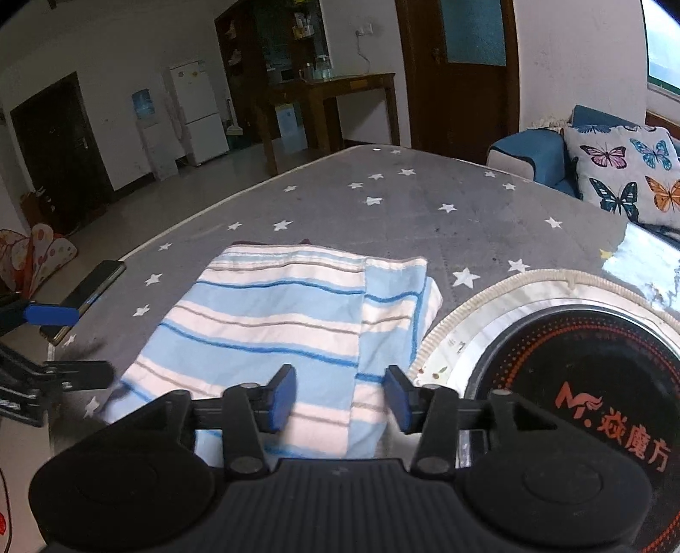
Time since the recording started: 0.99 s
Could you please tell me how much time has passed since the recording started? 0.99 s have passed since the recording started.
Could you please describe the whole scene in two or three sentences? A gripper with blue-padded fingers is in front of a table with a grey, star-patterned cover, where a folded striped cloth lies beside a round black surface with red markings. Another gripper is partly visible at the left edge, near a dark, flat object on the table. In the background is a room with a white refrigerator, a water dispenser, a wooden table, dark doors and a blue seat with a butterfly cushion.
Quick one: the spot at pixel [122, 220] nearer the lens than the black round cooktop at [588, 384]? Return a boolean. false
For this photo, is the spot at pixel [305, 308] or the spot at pixel [210, 393] closer to the camera? the spot at pixel [210, 393]
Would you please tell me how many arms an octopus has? An octopus has eight arms.
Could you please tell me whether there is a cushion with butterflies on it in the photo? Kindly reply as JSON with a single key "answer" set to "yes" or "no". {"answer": "yes"}
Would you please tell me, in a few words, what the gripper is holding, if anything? It isn't holding anything.
